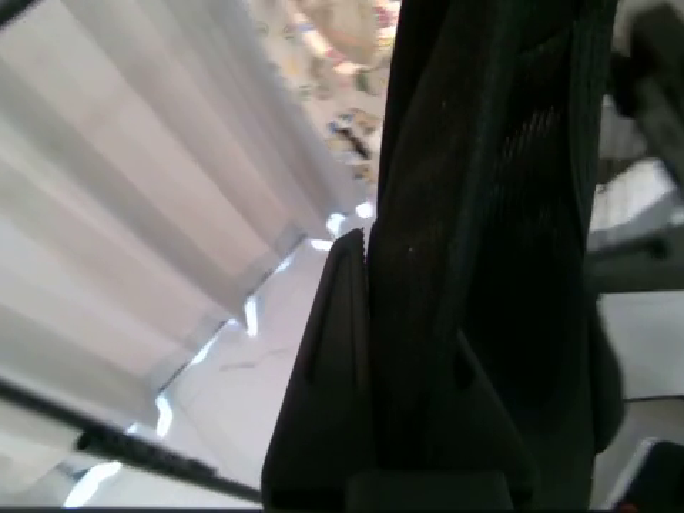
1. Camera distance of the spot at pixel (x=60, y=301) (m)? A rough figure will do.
1.13 metres
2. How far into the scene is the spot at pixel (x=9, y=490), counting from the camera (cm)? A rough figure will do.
123 centimetres
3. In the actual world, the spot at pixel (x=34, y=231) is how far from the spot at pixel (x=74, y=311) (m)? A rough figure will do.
0.25 metres
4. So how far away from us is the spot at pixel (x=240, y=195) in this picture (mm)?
1379 millimetres
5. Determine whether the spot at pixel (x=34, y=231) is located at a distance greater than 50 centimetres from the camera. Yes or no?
Yes
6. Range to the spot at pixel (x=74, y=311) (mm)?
1172 millimetres
